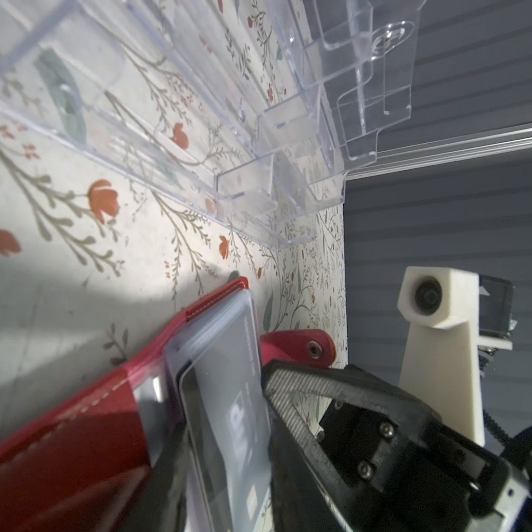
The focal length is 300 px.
Looking at this frame, how far are the fingertips from the red card holder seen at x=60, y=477?
A) 2.5 cm B) 0.7 cm C) 4.8 cm D) 1.3 cm
Answer:
C) 4.8 cm
